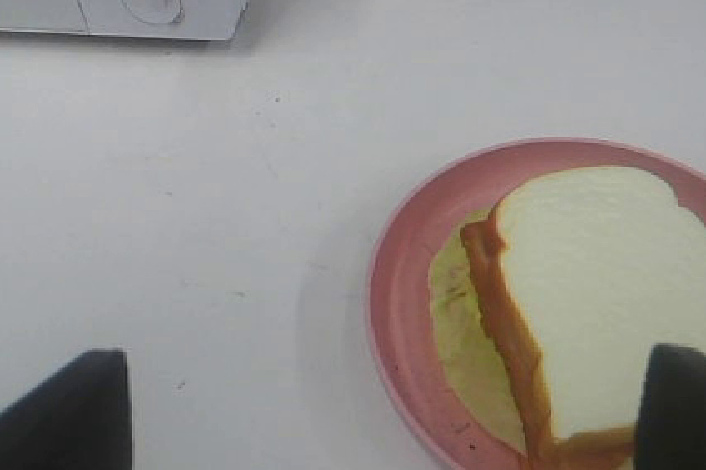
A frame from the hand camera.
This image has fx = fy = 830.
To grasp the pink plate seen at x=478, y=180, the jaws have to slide right.
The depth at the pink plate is 44.7 cm.
